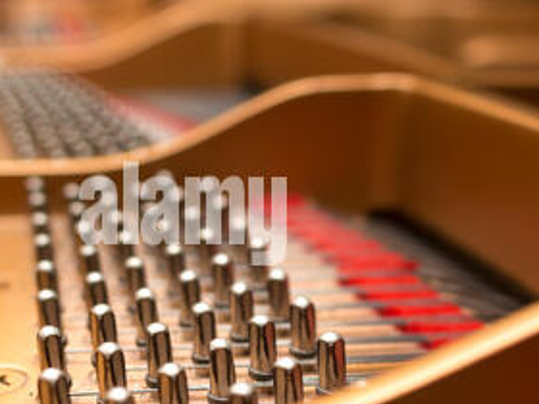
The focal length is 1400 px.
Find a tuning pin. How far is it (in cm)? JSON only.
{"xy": [260, 347], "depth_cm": 49.9}
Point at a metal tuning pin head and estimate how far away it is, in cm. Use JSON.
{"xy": [220, 372], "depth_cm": 47.9}
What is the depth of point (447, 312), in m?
0.578
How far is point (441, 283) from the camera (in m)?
0.610
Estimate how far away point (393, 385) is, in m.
0.425
